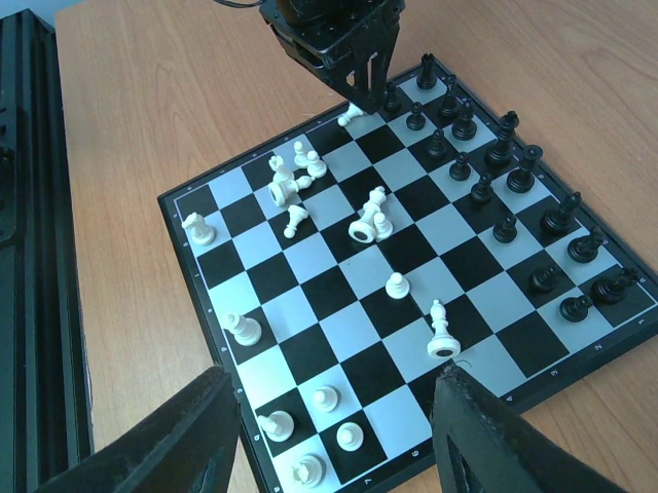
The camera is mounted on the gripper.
<question>Find the distance between the cream-white pawn at x=202, y=233 and the camera. A rough figure will do. Tell me briefly.</question>
<answer>Estimated at 31 centimetres.</answer>
<question>Find the distance between the board at x=312, y=288 and the camera. A rough figure will do. Tell me briefly.</question>
<answer>Estimated at 29 centimetres.</answer>
<question>Estimate the left/right move needed to align the gripper with the cream-white pawn at x=202, y=233. A rough figure will do. Tell me briefly.</question>
<answer>Maybe 10 centimetres to the left.</answer>
